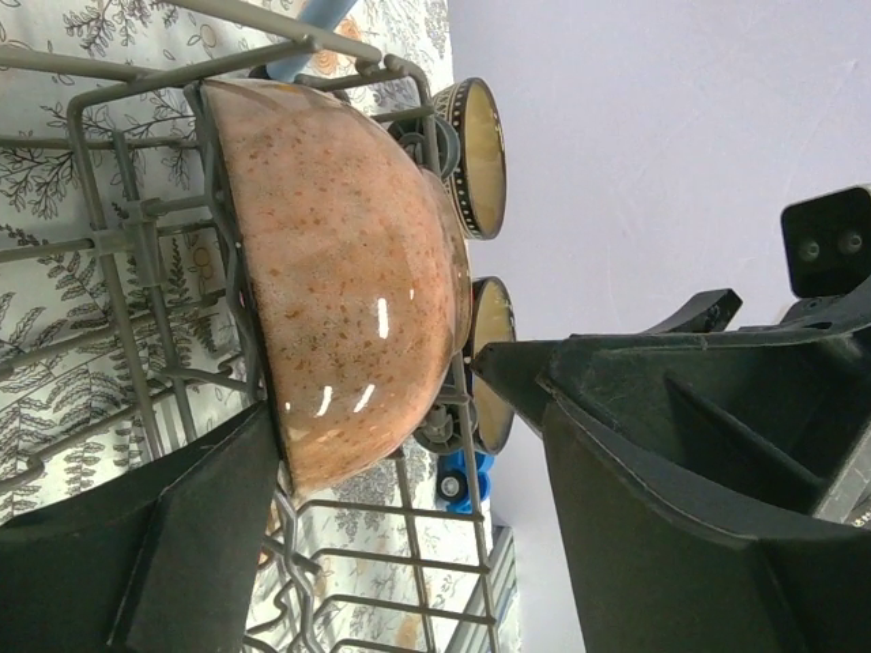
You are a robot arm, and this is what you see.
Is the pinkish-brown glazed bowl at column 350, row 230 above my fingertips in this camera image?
Yes.

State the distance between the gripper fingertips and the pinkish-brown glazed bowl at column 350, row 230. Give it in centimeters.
Something like 4.7 centimeters.

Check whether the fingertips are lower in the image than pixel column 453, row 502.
No.

